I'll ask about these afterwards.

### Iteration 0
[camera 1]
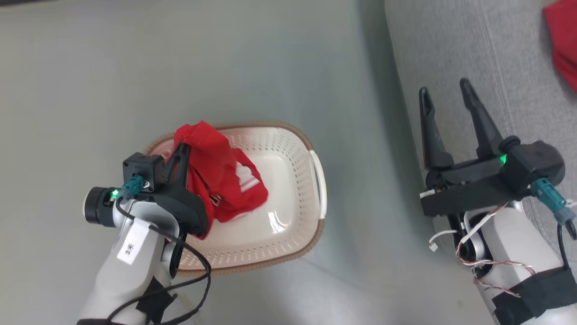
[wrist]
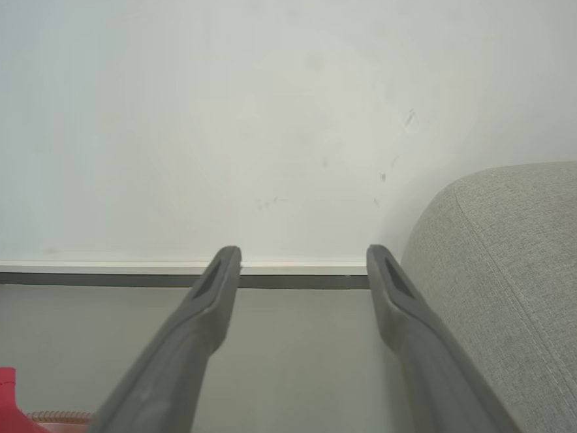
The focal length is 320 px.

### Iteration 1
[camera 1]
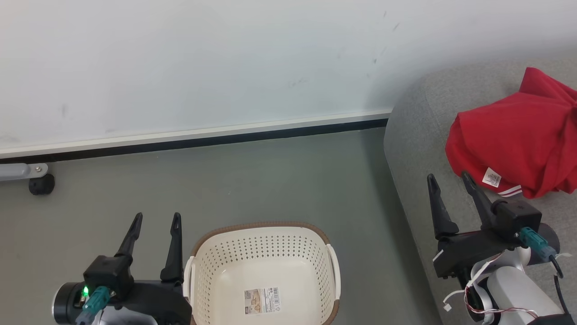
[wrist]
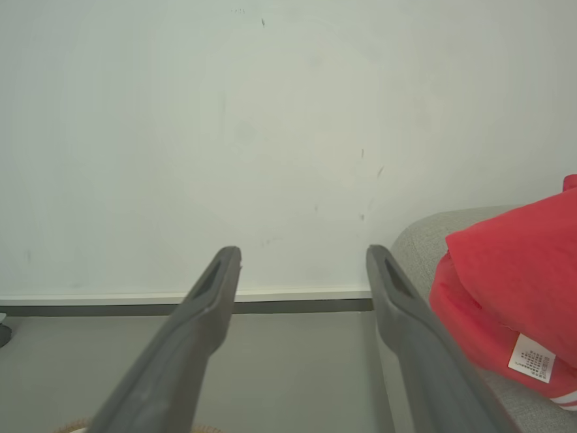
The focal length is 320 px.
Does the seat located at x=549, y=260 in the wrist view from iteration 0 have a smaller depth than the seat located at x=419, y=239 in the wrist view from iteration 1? Yes
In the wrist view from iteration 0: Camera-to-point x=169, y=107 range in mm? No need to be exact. About 509 mm
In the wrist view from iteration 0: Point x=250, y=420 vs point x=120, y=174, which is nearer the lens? Point x=250, y=420
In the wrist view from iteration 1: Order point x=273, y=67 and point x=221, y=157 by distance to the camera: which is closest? Point x=273, y=67
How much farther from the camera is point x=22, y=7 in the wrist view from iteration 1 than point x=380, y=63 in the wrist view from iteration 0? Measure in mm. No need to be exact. 97 mm
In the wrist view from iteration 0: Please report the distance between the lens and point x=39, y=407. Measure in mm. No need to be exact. About 514 mm
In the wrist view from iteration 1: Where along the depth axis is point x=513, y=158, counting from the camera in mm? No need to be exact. About 528 mm
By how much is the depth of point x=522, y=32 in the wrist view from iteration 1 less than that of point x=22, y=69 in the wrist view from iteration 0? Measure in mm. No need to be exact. 68 mm
